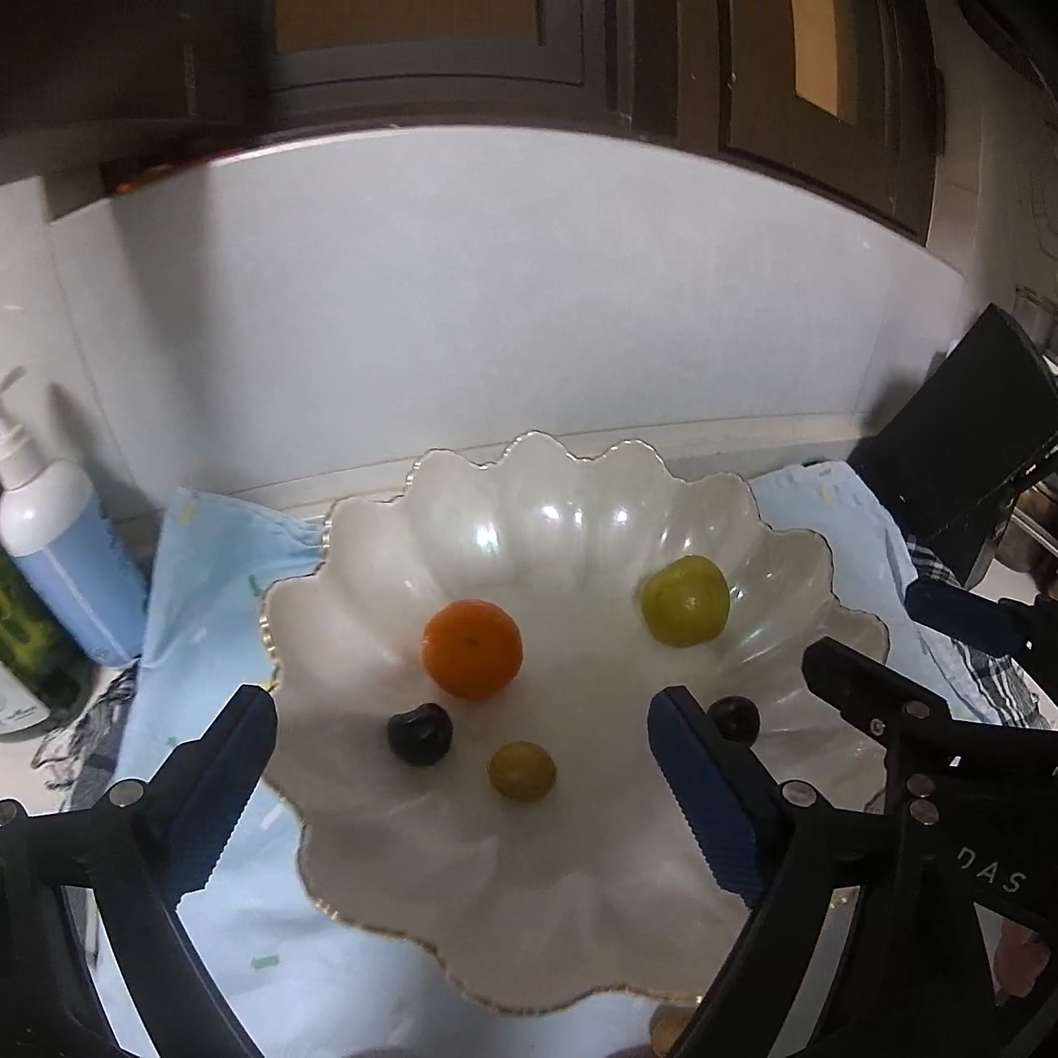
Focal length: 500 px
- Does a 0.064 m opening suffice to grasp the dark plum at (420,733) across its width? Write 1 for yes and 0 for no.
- 1
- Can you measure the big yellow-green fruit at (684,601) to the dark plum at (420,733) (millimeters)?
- 140 mm
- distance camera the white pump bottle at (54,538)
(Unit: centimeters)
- 18.0 cm
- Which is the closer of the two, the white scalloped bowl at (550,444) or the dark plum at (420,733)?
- the dark plum
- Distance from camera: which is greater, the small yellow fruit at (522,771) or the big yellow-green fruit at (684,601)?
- the big yellow-green fruit
